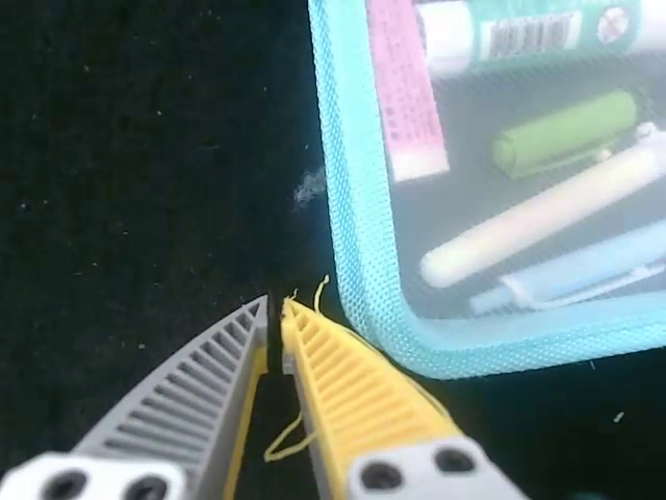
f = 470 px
Pushing the cream pen seen at x=541, y=214 rightward: does that bring it nearer the image centre? no
If a person looks straight into the lens, is the pink eraser on their right side relative to the cream pen seen at x=541, y=214? yes
Placing cropped thumbnails of the pale blue pen seen at x=583, y=273 and the pink eraser side by side in their original left-to-right order, which would be at the left end, the pink eraser or the pale blue pen seen at x=583, y=273? the pink eraser
